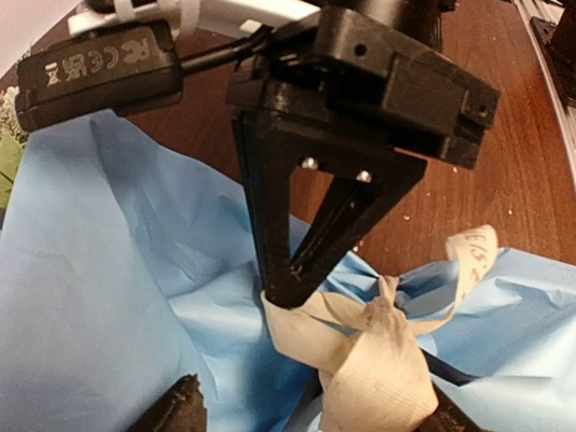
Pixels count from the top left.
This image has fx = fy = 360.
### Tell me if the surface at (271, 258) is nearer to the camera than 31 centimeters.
Yep.

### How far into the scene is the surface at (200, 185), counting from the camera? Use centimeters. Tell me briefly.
Approximately 23 centimeters.

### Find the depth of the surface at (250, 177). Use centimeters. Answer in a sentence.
The depth is 12 centimeters.

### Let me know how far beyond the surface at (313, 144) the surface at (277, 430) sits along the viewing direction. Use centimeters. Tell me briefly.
3 centimeters, approximately.

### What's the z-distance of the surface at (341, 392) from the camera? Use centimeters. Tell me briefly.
Roughly 8 centimeters.

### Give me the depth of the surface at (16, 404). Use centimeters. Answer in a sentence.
I'd say 7 centimeters.

